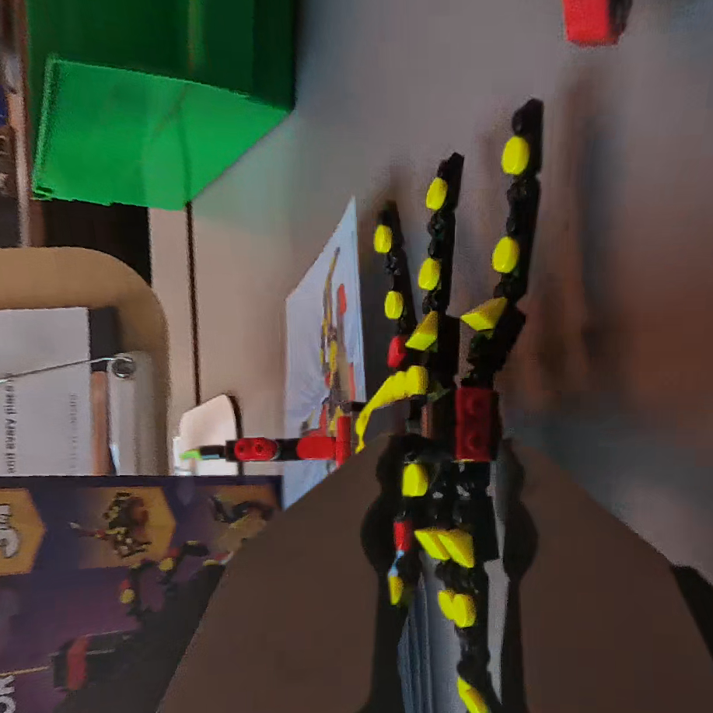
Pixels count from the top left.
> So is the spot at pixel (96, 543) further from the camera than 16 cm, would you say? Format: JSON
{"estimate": true}
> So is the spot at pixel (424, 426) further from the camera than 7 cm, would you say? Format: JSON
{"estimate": true}
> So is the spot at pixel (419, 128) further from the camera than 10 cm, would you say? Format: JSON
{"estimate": true}
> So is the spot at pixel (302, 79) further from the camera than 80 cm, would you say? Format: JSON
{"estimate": false}
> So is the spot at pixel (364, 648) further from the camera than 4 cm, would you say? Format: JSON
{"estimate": true}
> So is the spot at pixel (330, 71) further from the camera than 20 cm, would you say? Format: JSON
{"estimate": true}
